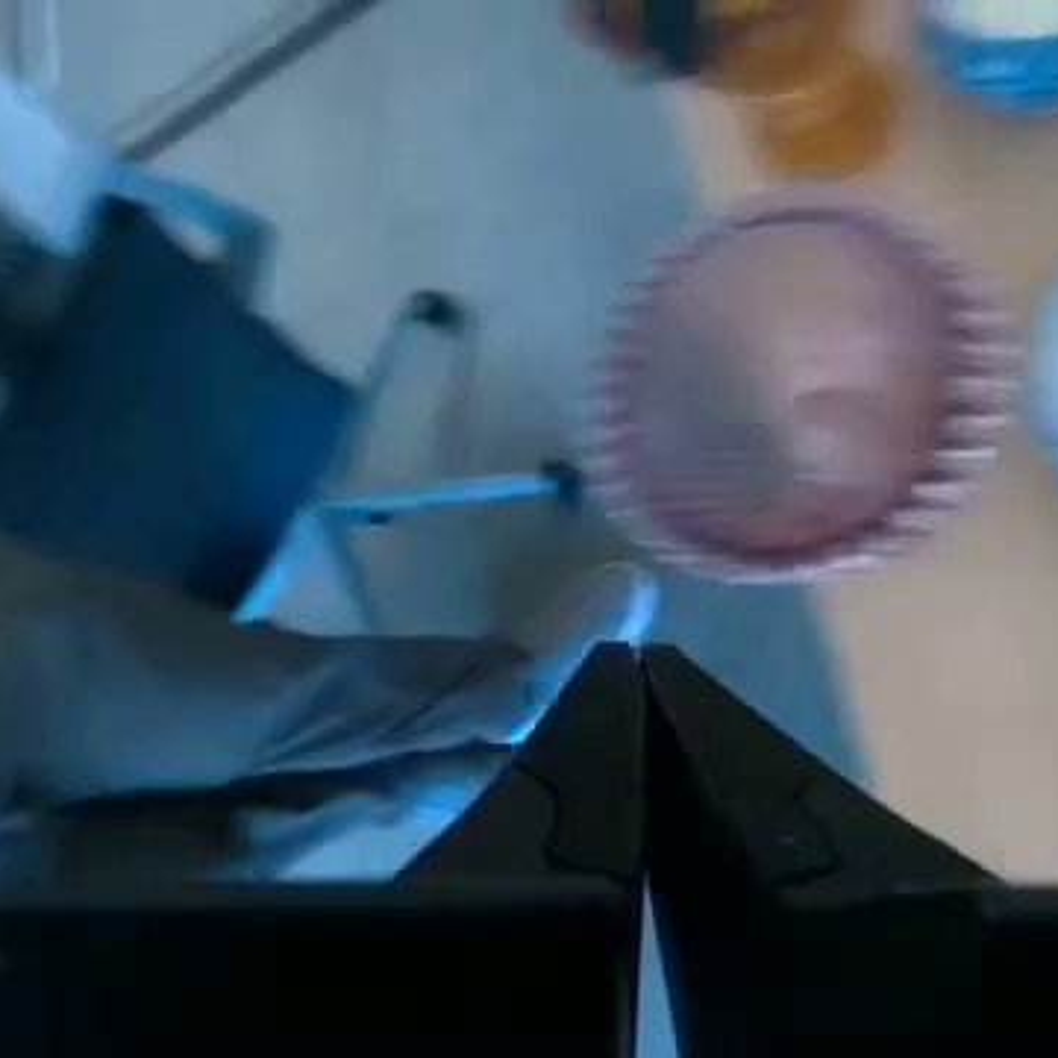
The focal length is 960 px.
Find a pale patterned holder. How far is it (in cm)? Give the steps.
Position in the image: (803, 383)
Opposite edges: (646, 279), (941, 521)
Size in the image = sqrt((941 - 646)^2 + (521 - 279)^2) = 382 px
Physical size: about 6.7 cm
Distance = focal length * physical size / size in the image = 960 * 6.7 / 382 = 16.8 cm
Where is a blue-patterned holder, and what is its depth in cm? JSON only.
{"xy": [1044, 74], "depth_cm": 20.7}
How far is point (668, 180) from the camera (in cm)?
140.3
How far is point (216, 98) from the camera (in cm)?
197.2
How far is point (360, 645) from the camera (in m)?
1.018
